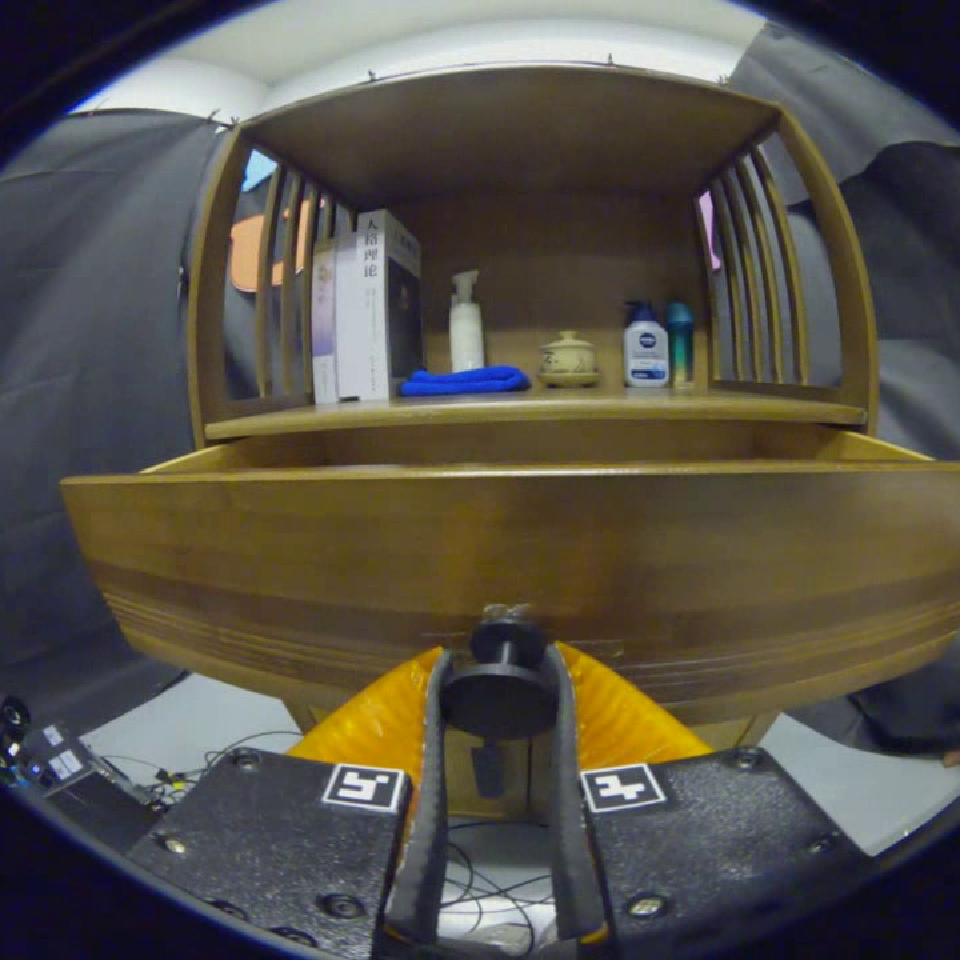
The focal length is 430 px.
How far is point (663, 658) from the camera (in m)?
0.146
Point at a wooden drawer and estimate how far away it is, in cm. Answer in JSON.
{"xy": [536, 554], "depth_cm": 13.7}
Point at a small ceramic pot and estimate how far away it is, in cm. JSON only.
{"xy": [568, 359], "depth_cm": 51.4}
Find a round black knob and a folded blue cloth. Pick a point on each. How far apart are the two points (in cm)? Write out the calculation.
Round black knob: pixel (500, 687), depth ≈ 10.8 cm
Folded blue cloth: pixel (464, 382), depth ≈ 46.2 cm
Gap across the image ≈ 20.3 cm
Depth gap = 46.2 − 10.8 = 35.4 cm
Straight-line distance = √(gap across the image² + depth gap²) = √(20.3² + 35.4²) = 40.8 cm
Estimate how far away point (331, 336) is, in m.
0.440
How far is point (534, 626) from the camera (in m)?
0.137
